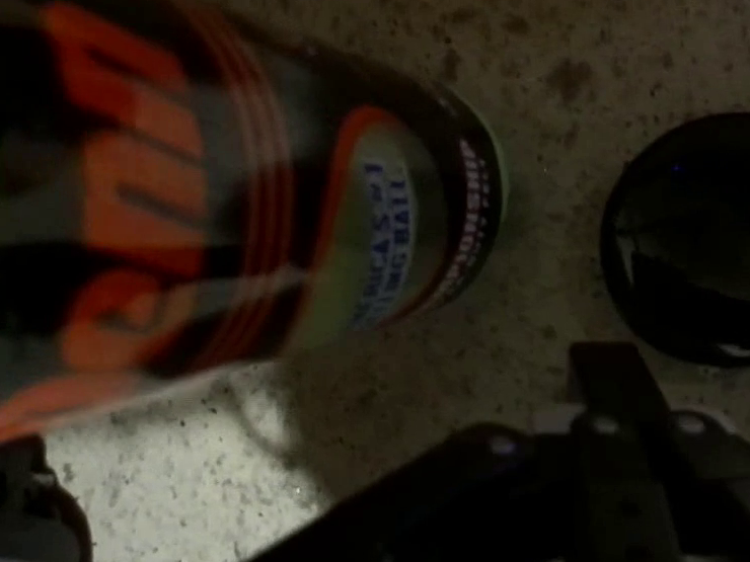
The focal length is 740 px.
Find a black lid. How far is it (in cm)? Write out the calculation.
Pixel: (732, 232)
Edges: (733, 113), (733, 365)
Size in the image = 365 − 113 = 252 px
True size ≈ 7.5 cm
Distance from the camera = focal length × true size / size in the image = 740 × 7.5 / 252 = 22.0 cm
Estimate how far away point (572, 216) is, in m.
0.250
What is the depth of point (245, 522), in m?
0.320
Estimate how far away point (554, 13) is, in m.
0.245
